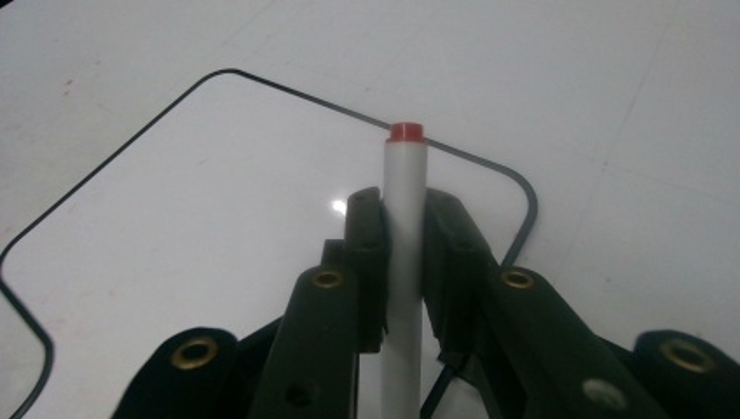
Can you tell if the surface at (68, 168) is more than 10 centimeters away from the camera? Yes.
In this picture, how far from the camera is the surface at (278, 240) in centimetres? ~15.8 centimeters.
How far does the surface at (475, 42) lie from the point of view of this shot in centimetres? ~21.2 centimeters.
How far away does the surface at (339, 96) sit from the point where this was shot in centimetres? ~20.6 centimeters.
